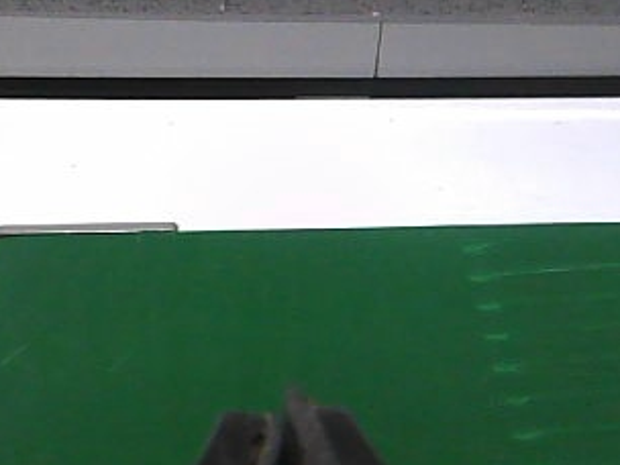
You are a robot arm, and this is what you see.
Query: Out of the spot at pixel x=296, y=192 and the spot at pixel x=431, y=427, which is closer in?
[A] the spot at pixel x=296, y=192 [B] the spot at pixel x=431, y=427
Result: [B] the spot at pixel x=431, y=427
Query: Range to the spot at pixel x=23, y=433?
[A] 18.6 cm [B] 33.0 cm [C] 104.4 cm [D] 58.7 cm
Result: [B] 33.0 cm
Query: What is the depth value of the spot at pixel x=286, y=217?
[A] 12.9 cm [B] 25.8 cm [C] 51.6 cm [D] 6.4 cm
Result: [C] 51.6 cm
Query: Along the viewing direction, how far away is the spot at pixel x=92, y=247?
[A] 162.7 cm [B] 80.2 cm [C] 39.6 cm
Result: [C] 39.6 cm
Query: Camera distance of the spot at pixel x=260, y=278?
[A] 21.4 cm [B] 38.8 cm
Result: [B] 38.8 cm
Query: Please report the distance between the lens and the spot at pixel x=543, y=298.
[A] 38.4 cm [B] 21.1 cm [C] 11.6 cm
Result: [A] 38.4 cm
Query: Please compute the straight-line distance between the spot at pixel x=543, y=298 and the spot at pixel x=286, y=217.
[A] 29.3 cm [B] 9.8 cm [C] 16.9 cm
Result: [C] 16.9 cm
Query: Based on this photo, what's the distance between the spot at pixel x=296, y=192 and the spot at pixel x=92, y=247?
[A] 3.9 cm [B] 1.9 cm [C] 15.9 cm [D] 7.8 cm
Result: [C] 15.9 cm
